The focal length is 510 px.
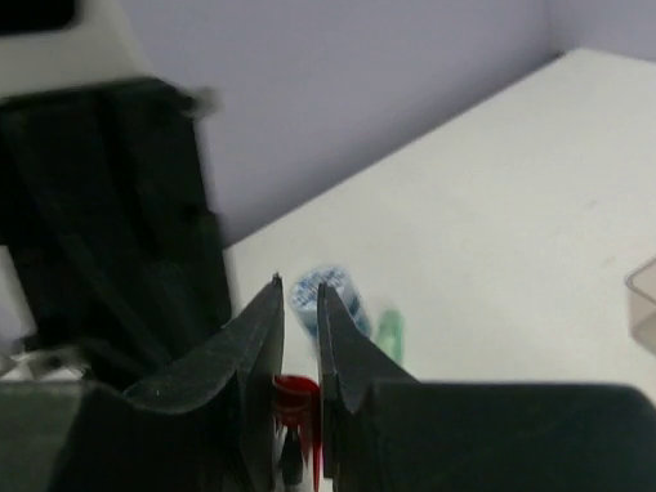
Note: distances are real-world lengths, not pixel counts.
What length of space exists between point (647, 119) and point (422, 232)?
1.009 feet

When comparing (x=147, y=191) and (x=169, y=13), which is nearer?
(x=147, y=191)

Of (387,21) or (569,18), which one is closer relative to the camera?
(387,21)

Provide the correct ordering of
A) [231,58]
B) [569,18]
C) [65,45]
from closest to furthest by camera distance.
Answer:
[65,45]
[231,58]
[569,18]

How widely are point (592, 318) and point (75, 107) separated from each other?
0.44m

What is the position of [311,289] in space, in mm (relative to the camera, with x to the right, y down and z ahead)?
(-17, 42, 498)

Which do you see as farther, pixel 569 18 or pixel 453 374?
pixel 569 18

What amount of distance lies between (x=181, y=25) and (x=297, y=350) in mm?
426

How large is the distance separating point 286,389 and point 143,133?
0.09 m

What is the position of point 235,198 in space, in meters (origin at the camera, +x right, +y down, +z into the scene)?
(-0.140, -0.071, 0.762)

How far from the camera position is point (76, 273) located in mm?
154

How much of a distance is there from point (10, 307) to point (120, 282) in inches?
27.23

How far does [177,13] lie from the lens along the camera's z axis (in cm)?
61.4

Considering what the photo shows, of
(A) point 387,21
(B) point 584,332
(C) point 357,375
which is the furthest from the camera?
(A) point 387,21

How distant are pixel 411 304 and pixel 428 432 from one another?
50.7cm

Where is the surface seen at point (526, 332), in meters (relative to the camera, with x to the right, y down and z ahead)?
(0.176, 0.077, 0.454)

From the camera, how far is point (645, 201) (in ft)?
1.69

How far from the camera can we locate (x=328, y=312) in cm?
11.8

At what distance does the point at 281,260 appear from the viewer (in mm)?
676

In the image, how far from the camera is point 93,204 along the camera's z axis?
142 mm

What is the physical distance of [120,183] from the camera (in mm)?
148

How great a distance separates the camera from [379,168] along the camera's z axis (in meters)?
0.76

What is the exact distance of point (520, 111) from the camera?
28.86 inches
